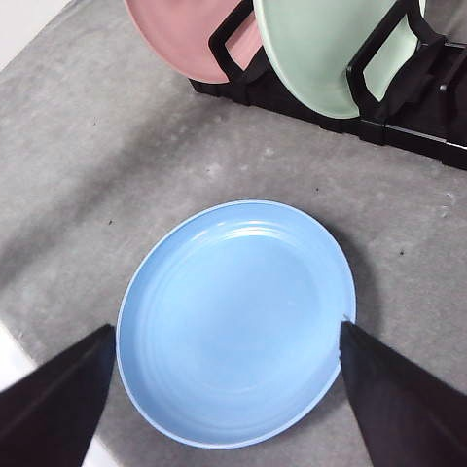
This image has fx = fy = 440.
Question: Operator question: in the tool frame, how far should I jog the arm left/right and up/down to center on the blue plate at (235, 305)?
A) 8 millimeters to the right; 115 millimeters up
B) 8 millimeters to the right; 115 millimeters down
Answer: B)

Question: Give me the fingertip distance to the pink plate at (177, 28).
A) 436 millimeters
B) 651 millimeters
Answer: A)

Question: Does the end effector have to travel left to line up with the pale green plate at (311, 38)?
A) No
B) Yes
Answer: A)

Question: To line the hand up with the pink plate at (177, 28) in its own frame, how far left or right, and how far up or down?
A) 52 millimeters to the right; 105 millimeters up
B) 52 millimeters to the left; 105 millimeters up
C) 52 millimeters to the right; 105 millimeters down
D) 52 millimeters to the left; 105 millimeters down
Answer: B)

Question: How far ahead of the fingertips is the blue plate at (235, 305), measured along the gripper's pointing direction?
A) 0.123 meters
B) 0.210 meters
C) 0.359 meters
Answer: B)

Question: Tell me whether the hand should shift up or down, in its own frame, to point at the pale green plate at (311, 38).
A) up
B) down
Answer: A)

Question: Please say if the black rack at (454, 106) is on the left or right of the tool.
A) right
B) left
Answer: A)

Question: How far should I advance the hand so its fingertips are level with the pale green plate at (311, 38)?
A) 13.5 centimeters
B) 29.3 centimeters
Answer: B)

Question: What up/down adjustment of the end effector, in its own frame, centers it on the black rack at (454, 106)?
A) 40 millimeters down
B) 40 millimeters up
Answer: B)

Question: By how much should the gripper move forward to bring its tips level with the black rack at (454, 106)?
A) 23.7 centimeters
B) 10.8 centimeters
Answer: A)

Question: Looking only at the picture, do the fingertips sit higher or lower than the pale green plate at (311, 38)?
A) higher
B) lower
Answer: B)

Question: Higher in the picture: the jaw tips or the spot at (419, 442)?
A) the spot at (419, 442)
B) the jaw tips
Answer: B)

